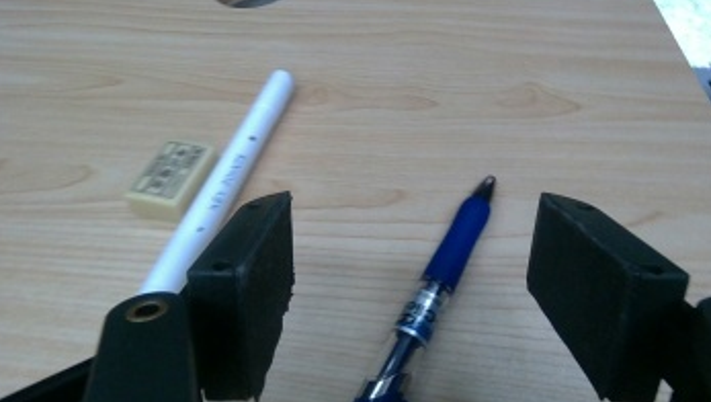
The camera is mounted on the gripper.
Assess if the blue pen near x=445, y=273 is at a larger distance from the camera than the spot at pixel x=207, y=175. no
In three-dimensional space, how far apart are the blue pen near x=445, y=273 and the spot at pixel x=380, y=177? About 5.5 cm apart.
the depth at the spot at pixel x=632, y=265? 6.8 cm or so.
